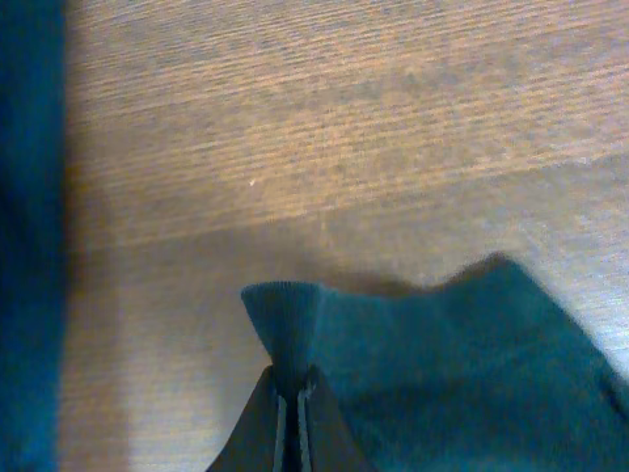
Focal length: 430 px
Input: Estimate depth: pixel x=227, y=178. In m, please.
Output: ~0.156 meters
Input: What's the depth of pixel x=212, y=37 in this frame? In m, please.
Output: ~0.159 meters
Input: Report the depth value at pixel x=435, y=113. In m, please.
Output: ~0.151 meters
